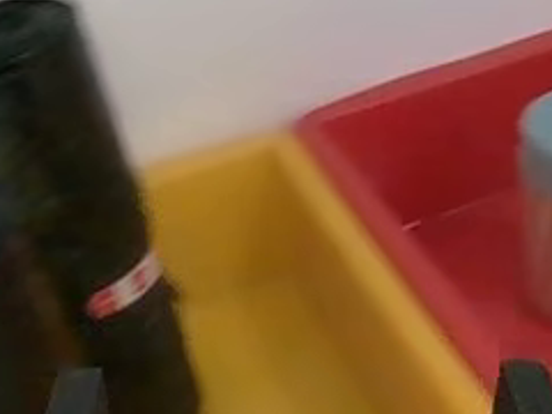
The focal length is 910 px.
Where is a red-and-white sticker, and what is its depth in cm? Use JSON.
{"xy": [136, 281], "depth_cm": 28.5}
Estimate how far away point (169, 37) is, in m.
0.344
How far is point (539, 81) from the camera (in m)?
0.388
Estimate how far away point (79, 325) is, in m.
0.286
